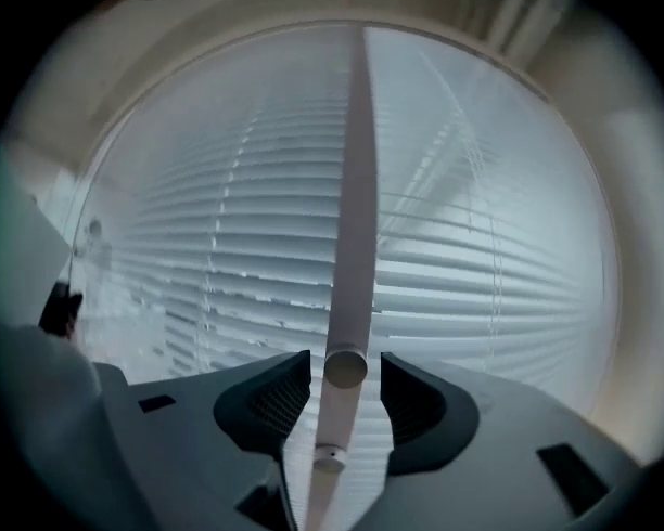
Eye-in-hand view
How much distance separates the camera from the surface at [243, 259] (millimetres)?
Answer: around 151 millimetres
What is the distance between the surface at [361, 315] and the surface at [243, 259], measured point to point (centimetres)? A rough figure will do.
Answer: around 12 centimetres
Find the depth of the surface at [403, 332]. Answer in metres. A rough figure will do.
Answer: around 0.13 metres
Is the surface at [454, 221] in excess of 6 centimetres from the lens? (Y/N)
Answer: Y
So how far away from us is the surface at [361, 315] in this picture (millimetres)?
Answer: around 109 millimetres
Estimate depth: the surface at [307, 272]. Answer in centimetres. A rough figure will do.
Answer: around 14 centimetres
